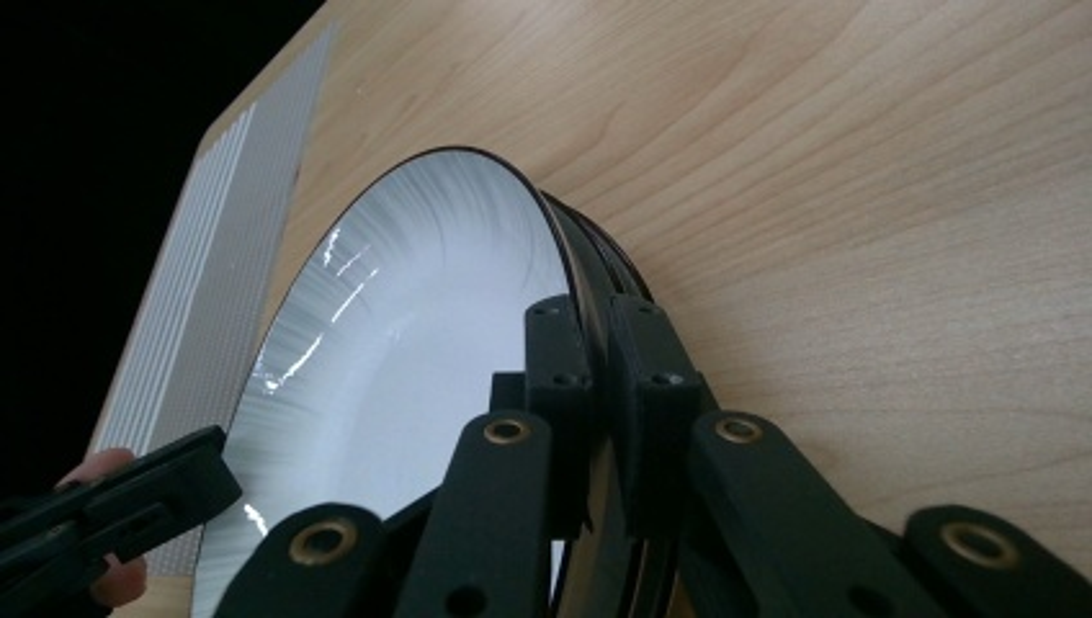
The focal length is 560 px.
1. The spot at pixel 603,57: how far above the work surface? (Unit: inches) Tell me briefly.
It's 0 in up.
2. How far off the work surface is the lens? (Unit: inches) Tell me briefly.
It's 5 in up.
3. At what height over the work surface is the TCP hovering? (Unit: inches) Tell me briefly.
I'd estimate 2 in.
